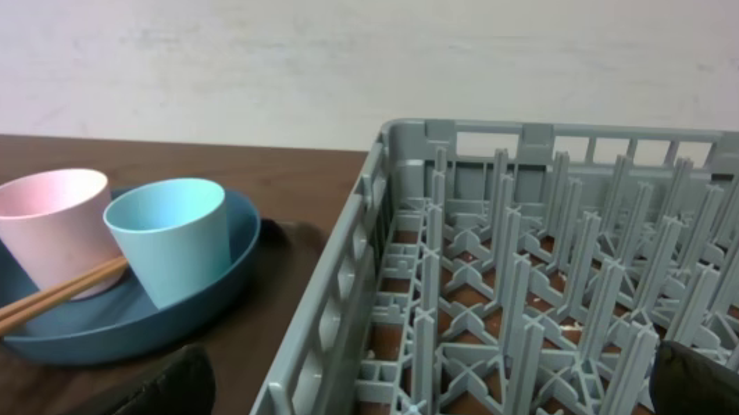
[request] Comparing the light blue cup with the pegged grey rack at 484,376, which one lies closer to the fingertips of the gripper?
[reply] the pegged grey rack
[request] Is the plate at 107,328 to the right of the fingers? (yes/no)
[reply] no
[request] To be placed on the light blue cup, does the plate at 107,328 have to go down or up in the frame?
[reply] up
